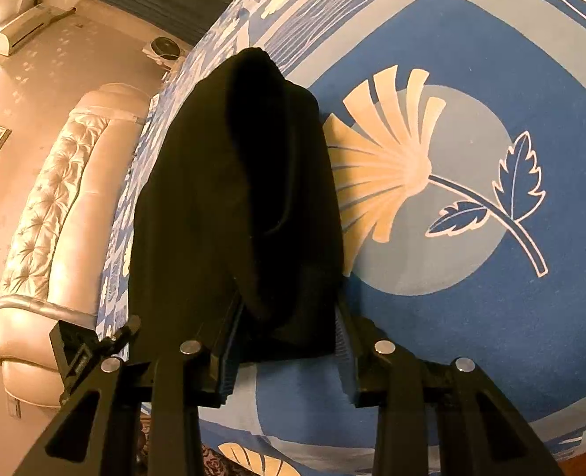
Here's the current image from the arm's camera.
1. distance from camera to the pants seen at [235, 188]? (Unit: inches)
Approx. 4.8 in
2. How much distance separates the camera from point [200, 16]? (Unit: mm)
Approx. 2011 mm
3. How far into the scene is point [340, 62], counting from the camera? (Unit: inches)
Approx. 7.0 in
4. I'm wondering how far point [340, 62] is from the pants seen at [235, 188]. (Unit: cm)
Approx. 14.2 cm
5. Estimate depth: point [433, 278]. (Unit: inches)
Approx. 3.9 in
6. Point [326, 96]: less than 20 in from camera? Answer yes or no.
Yes
